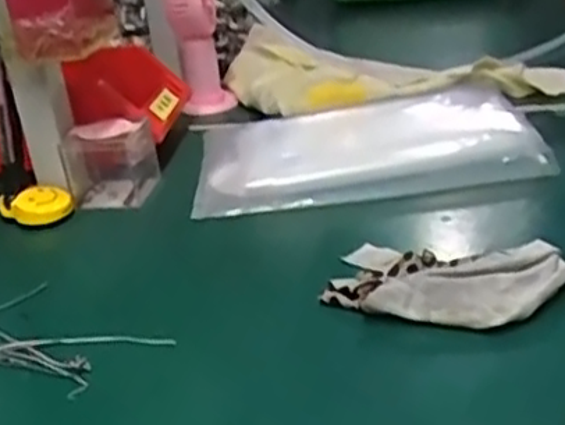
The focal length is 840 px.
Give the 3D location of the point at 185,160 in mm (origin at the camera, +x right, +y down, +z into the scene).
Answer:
(-82, -44, 719)

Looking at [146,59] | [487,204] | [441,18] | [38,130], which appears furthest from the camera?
[441,18]

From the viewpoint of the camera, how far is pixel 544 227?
0.535m

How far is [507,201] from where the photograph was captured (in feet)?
1.916

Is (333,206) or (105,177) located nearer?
(333,206)

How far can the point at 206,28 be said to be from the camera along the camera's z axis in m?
0.826

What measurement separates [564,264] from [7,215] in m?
0.413

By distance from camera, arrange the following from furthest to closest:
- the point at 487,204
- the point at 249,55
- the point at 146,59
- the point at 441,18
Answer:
the point at 441,18, the point at 249,55, the point at 146,59, the point at 487,204

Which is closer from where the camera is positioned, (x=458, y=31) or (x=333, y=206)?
(x=333, y=206)

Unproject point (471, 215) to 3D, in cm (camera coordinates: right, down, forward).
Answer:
(13.0, 0.2, 57.7)

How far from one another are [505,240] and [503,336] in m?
0.135

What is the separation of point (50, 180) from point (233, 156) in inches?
5.75

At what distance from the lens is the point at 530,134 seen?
0.634 metres

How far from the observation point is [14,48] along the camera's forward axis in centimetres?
61.2

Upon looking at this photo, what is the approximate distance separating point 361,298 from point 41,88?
30.9cm

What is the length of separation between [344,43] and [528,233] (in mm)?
947

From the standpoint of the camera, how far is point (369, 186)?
2.004 feet

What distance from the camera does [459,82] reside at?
740 mm

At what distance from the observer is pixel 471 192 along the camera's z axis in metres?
0.598

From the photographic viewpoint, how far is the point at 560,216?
0.544 metres

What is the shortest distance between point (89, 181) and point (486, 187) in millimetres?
314

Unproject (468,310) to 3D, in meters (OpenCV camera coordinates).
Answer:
(0.098, 0.051, 0.442)

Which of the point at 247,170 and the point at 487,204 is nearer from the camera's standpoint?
the point at 487,204
